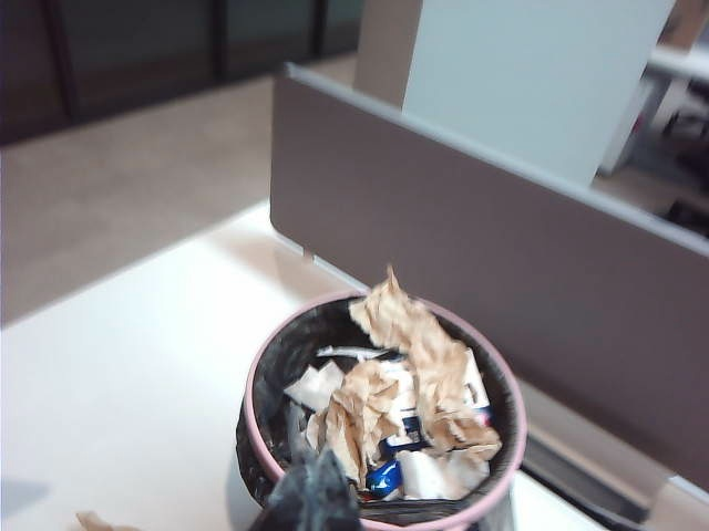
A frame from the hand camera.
Input: Along the viewing direction, how far away is the point at (305,41)?
(A) 399 centimetres
(B) 230 centimetres
Output: (A)
Input: Along the viewing direction, how far away is the point at (551,294)?
(A) 19 centimetres
(B) 69 centimetres
(C) 36 centimetres
Output: (B)
Input: Along the viewing direction, how far away is the point at (391,127)?
(A) 73 centimetres
(B) 44 centimetres
Output: (A)
Input: Along the viewing direction, how far away is the point at (679,341)?
(A) 35 centimetres
(B) 109 centimetres
(C) 20 centimetres
(D) 61 centimetres
Output: (D)
Input: Along the viewing direction, how far away is the point at (536,360)?
(A) 39 centimetres
(B) 20 centimetres
(C) 76 centimetres
Output: (C)
